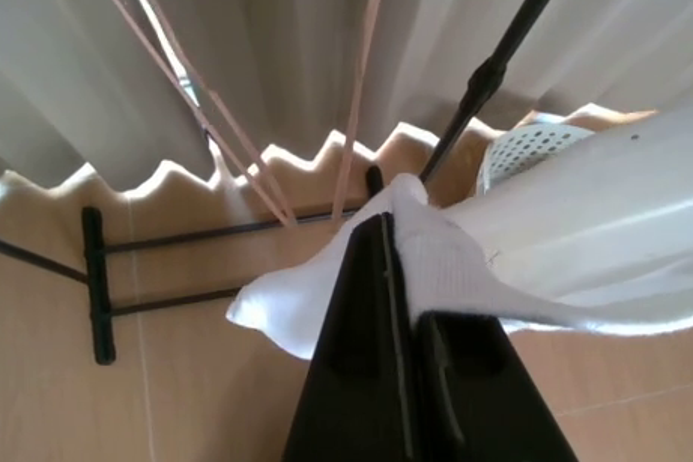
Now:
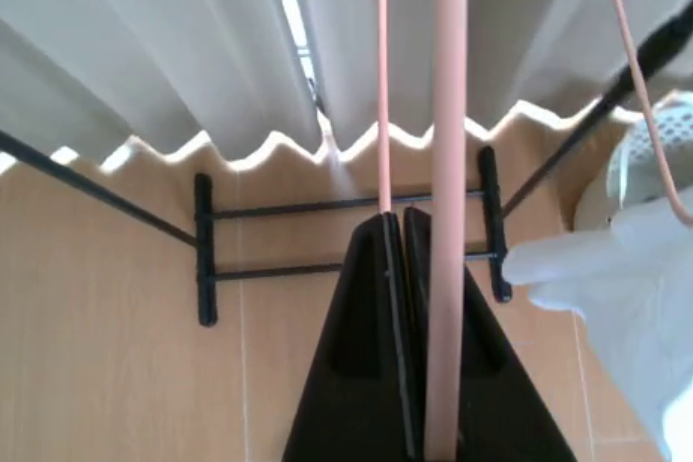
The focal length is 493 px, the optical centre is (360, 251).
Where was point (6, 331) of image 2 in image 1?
out of view
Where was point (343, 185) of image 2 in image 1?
[239, 210]
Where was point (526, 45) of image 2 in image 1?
[396, 75]
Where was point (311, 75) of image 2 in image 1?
[197, 105]
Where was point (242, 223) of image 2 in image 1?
[137, 255]
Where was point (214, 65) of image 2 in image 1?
[93, 98]
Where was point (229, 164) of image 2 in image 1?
[119, 195]
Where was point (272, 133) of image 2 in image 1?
[163, 161]
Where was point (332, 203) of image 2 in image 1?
[231, 229]
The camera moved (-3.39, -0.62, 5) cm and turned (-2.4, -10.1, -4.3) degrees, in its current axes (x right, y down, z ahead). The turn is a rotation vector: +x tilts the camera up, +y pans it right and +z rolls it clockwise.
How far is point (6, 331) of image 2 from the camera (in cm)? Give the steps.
Same point in image 1: out of view, so can't triangulate
Estimated depth ≈ 129.8 cm
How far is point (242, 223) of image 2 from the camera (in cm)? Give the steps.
Same point in image 1: (137, 255)
Lens distortion: small
With the camera's turn undone = (137, 255) rotated by (2.4, 10.1, 4.3) degrees = (236, 222)
Parallax in x = 236 - 242 = -6 px, too small to triangulate
Estimated depth ≈ 132.6 cm
